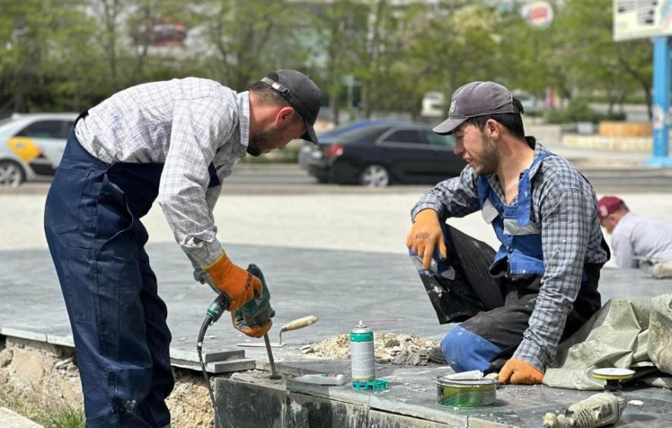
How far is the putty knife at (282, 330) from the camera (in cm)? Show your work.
Edge pixels: (245, 347), (316, 316)
Real size parallel to the image plane ~ 34.4 cm
Apparent size = sqrt((316 - 245)**2 + (347 - 316)**2) = 77 px
Focal length ~ 1090 px
Distance from the camera = focal length * real size / apparent size = 1090 * 34.4 / 77 = 487.0 cm
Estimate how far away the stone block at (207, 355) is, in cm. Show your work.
Edge pixels: (170, 355), (245, 355)
Real size parallel to the image plane ~ 34.3 cm
Apparent size = 245 - 170 = 75 px
Distance from the camera = focal length * real size / apparent size = 1090 * 34.3 / 75 = 498.5 cm
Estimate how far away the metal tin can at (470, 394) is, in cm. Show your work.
Edge pixels: (437, 391), (496, 393)
Real size parallel to the image plane ~ 21.3 cm
Apparent size = sqrt((496 - 437)**2 + (393 - 391)**2) = 59 px
Distance from the camera = focal length * real size / apparent size = 1090 * 21.3 / 59 = 393.5 cm
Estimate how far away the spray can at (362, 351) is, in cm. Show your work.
Edge pixels: (360, 321), (363, 381)
Real size parallel to the image plane ~ 23.9 cm
Apparent size = sqrt((363 - 360)**2 + (381 - 321)**2) = 60 px
Distance from the camera = focal length * real size / apparent size = 1090 * 23.9 / 60 = 434.2 cm
